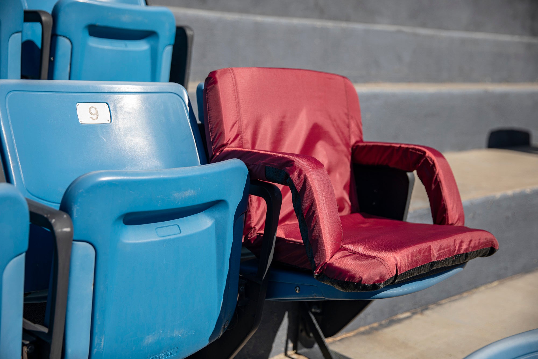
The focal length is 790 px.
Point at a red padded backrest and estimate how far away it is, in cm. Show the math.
Pixel: (286, 122)
Edge pixels: (205, 87), (350, 150)
Size in the image = √((350 − 205)² + (150 − 87)²) = 158 px
Actual size ≈ 38.4 cm
Distance from the camera = focal length × actual size / size in the image = 790 × 38.4 / 158 = 192.0 cm
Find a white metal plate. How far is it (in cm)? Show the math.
Pixel: (93, 112)
Edge pixels: (76, 110), (109, 115)
Size in the image = √((109 − 76)² + (115 − 110)²) = 33 px
Actual size ≈ 6.8 cm
Distance from the camera = focal length × actual size / size in the image = 790 × 6.8 / 33 = 162.8 cm
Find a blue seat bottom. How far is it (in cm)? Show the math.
Pixel: (326, 291)
Edge pixels: (240, 272), (458, 272)
Size in the image = 458 − 240 = 218 px
Actual size ≈ 44.9 cm
Distance from the camera = focal length × actual size / size in the image = 790 × 44.9 / 218 = 162.7 cm
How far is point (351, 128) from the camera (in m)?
2.056
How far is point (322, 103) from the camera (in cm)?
199.9
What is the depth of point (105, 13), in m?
1.940
